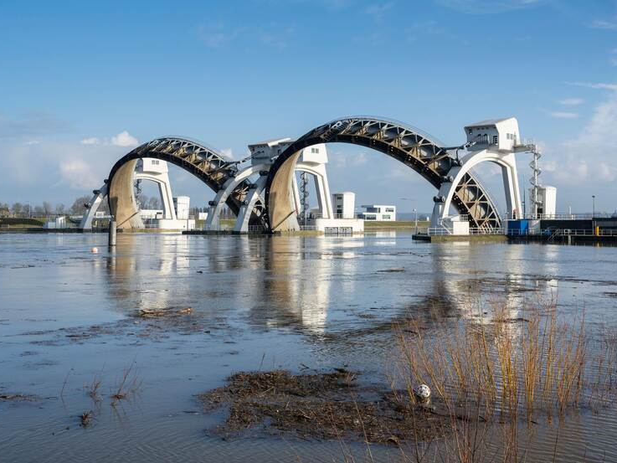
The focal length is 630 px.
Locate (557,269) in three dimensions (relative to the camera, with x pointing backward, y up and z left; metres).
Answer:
(-31.37, -1.85, -12.21)

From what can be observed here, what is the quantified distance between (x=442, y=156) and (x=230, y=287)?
4933 centimetres

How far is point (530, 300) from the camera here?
18.1 meters

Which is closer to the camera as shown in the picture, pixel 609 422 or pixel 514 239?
pixel 609 422

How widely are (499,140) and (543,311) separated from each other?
55.0m

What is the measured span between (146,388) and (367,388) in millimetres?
3168

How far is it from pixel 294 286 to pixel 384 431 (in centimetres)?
1568

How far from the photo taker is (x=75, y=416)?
7.69 m

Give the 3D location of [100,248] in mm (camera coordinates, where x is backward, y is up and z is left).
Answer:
(-52955, -1410, 17460)

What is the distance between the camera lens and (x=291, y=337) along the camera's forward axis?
12.9 m

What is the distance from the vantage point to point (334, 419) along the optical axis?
7652 millimetres

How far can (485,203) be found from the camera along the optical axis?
7183 cm

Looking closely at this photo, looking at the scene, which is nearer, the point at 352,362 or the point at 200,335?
the point at 352,362

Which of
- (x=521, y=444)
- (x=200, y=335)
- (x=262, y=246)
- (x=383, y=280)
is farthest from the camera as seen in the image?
(x=262, y=246)

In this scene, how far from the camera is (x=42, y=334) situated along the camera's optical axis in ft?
42.7

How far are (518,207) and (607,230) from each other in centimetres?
938

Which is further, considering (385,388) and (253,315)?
(253,315)

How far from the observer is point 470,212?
7054 centimetres

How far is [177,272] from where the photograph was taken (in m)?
28.9

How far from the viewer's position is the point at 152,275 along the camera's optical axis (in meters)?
27.1

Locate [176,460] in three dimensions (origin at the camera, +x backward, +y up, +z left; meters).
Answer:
(-6.54, -2.37, 1.37)

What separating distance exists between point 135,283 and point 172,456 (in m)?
17.9

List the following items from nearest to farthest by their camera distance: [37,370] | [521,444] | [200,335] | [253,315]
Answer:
[521,444] → [37,370] → [200,335] → [253,315]
